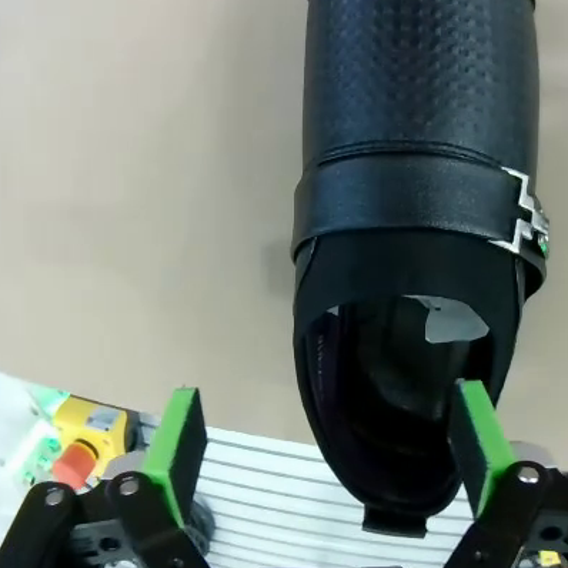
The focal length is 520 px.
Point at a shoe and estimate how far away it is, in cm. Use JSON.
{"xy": [420, 116], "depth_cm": 14.2}
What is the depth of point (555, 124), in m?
0.200
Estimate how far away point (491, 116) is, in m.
0.144
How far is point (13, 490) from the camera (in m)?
0.445
